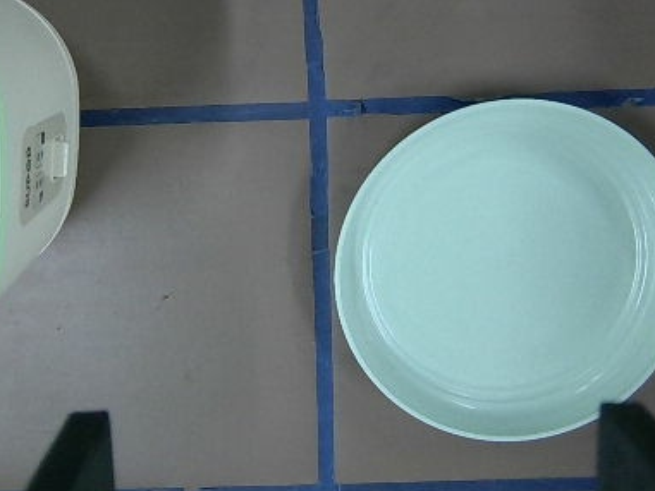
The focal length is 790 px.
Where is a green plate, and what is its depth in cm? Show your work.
Location: (514, 277)
Opposite edges: (514, 100), (514, 440)
Span in pixels = 440 - 100 = 340 px
Physical span: about 20.2 cm
Distance = focal length * physical span / span in pixels = 790 * 20.2 / 340 = 46.9 cm
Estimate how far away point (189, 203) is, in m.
0.47
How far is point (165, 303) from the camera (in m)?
0.48
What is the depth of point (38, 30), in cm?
39.6
